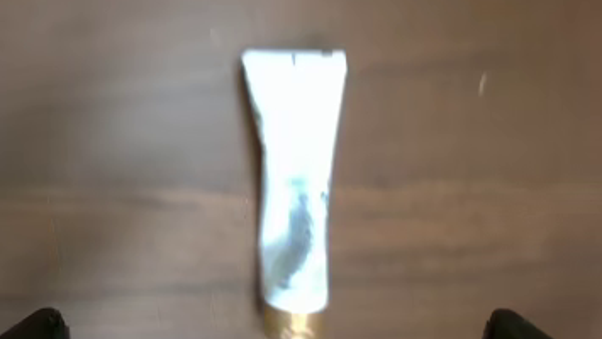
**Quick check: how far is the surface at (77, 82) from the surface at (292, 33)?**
roughly 7 inches

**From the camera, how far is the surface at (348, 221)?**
roughly 18 inches

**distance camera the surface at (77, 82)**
roughly 15 inches

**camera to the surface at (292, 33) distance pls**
roughly 17 inches

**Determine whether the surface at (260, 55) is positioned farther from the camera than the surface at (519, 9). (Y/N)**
N

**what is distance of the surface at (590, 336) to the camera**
roughly 22 inches

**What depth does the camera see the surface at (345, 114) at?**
roughly 18 inches

